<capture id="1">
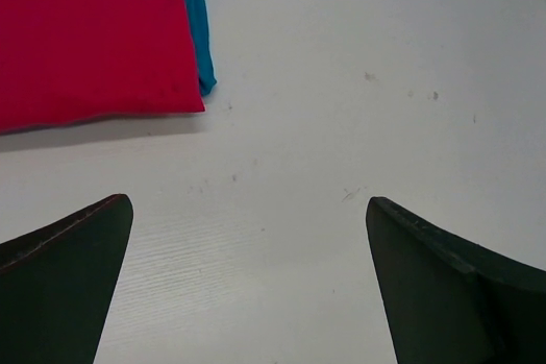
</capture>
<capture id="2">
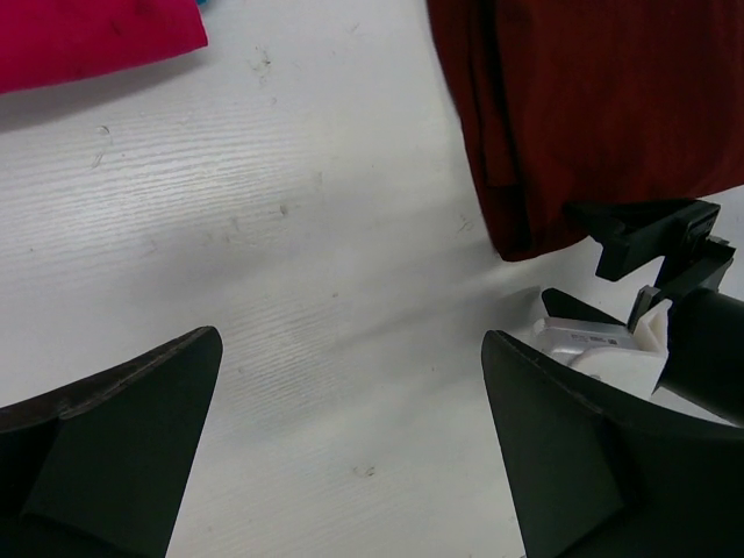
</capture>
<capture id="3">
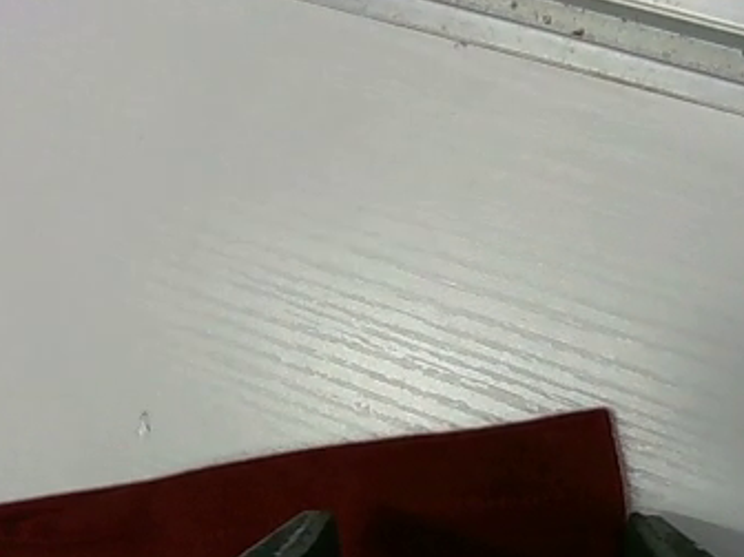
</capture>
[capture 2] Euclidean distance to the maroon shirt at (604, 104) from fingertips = 11.3 inches
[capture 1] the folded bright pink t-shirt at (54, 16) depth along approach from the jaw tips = 10.1 inches
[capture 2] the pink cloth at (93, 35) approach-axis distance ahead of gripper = 4.4 inches
